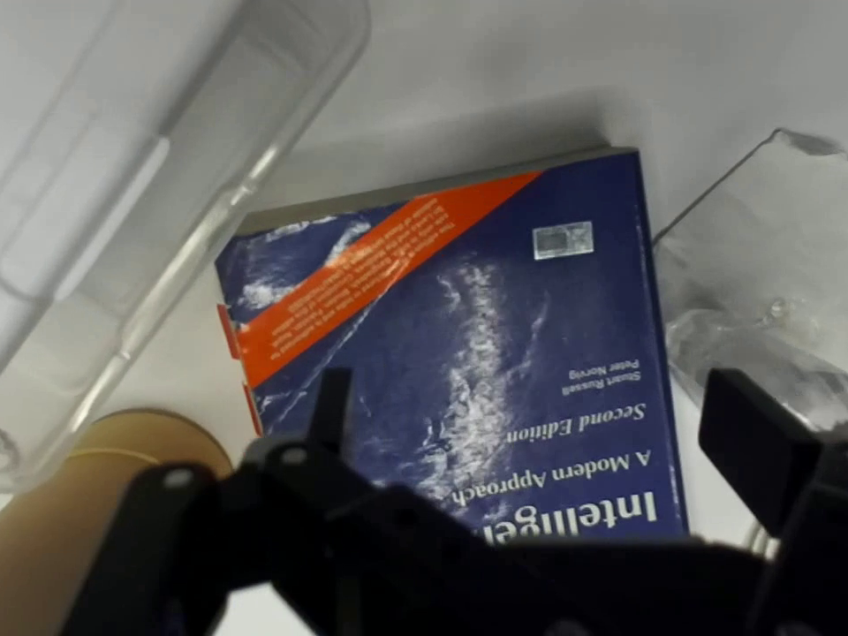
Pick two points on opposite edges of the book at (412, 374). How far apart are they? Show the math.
Real size ≈ 18.8 cm
Endpoints: (247, 397), (663, 341)
Size in the image = sqrt((663 - 247)^2 + (397 - 341)^2) = 420 px
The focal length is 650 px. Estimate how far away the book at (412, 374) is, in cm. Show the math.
Distance from the camera = focal length * real size / size in the image = 650 * 18.8 / 420 = 29.1 cm
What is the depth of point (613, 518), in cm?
31.0
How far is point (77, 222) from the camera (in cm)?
17.0
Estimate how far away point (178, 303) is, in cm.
31.5
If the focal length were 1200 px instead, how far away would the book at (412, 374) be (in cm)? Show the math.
Distance from the camera = focal length * real size / size in the image = 1200 * 18.8 / 420 = 53.7 cm
